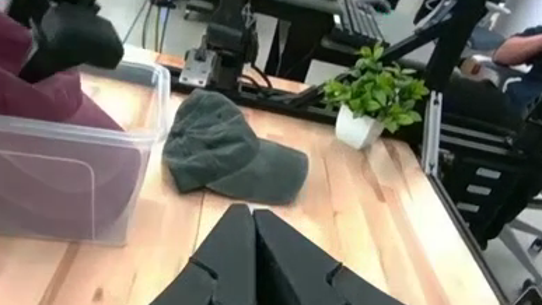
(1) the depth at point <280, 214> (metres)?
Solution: About 0.610 metres.
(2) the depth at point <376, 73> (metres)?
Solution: About 0.782 metres.
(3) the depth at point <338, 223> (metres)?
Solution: About 0.626 metres.
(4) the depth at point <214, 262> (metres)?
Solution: About 0.075 metres.
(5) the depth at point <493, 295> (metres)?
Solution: About 0.592 metres.
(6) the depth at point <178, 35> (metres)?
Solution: About 1.149 metres.
